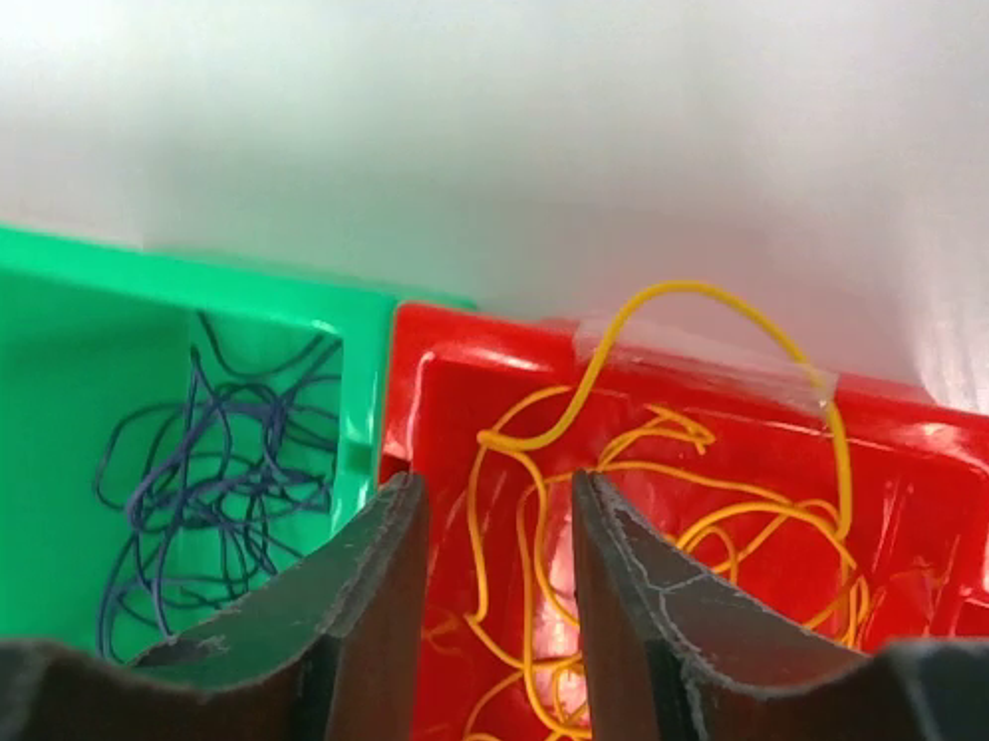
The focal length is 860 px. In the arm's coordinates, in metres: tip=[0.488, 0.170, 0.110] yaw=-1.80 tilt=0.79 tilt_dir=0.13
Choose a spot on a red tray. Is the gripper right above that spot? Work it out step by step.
Red tray: pixel (950, 465)
Where the gripper would land: (603, 408)
Error right in the picture ≈ 0.075 m
Error up in the picture ≈ 0.004 m
Picture right, in the arm's axes = (cos(yaw), sin(yaw)) = (cos(-1.80), sin(-1.80)) = (-0.227, -0.974)
Picture up, in the arm's axes = (-sin(yaw), cos(yaw)) = (0.974, -0.227)
Move = error right × picture right + error up × picture up = 0.075 × (-0.227, -0.974) + 0.004 × (0.974, -0.227) = (-0.013, -0.074) m
New position = tip + move = (0.488, 0.170) + (-0.013, -0.074) = (0.475, 0.096) m
Length of the move = √((-0.013)² + (-0.074)²) = 0.075 m
Lined up (within 0.02 m)? 0.075 ≥ 0.02, so no
